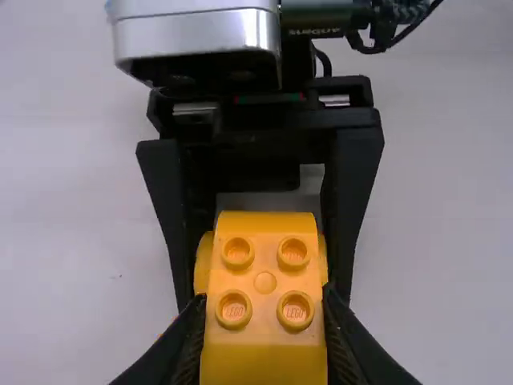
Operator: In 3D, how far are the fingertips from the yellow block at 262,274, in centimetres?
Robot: 1.2
